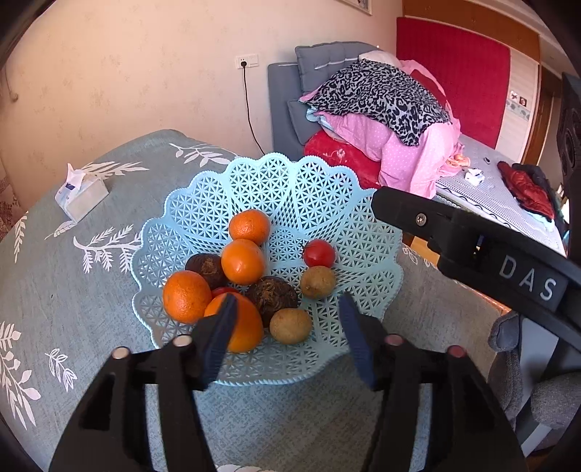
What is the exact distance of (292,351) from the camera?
131mm

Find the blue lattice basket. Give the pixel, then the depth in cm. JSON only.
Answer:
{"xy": [276, 188], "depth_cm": 23.9}

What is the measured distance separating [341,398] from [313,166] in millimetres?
208

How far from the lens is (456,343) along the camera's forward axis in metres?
0.131

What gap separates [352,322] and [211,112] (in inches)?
54.75

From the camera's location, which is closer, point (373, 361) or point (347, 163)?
point (373, 361)

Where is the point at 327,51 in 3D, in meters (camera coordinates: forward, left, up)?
(1.147, -0.276, 1.337)

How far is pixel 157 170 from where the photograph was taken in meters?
0.351

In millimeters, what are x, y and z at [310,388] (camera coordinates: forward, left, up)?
(128, -15, -101)

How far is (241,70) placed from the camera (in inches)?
42.69

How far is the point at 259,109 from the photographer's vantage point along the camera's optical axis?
1.354m

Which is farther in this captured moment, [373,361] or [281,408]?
[281,408]

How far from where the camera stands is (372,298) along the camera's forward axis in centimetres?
13.8

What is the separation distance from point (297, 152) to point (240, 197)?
1383mm

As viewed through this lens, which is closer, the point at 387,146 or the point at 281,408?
the point at 281,408

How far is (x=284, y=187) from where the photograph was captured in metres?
0.237

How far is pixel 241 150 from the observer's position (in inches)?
56.66

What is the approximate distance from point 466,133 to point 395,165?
1.679 metres
